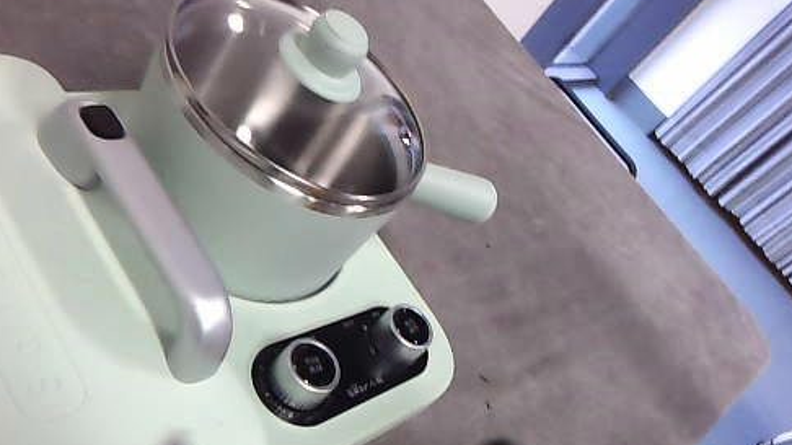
In the real world, how wide is the knob at (303, 372)?
1.5 inches wide.
Looking at this photo, what's the depth of the lid at (279, 79)?
That's 14.7 inches.
